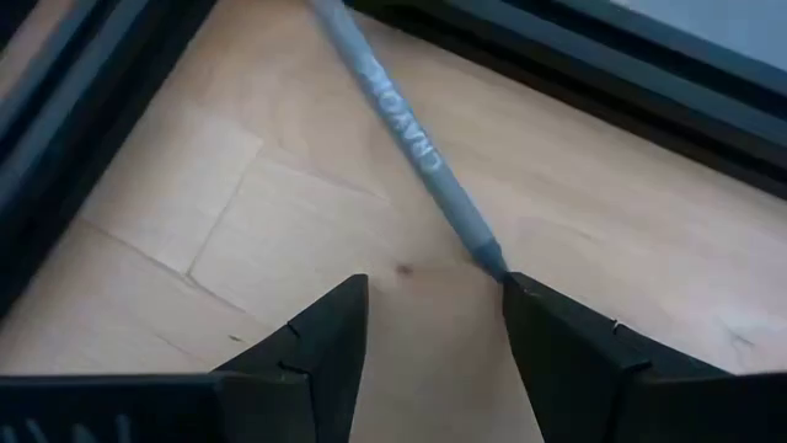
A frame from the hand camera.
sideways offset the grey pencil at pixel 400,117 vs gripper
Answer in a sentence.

With respect to the gripper tips, the lateral displacement of the grey pencil at pixel 400,117 is 0.009 m left.

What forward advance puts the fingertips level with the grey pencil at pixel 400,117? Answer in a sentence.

In the gripper's forward direction, the gap from the tips to the grey pencil at pixel 400,117 measures 0.028 m.

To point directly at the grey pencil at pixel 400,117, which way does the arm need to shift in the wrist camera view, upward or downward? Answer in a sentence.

In my own camera frame, to point at the grey pencil at pixel 400,117 I have to go up.

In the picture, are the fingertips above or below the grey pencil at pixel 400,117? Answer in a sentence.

In the picture, the fingertips are below the grey pencil at pixel 400,117.

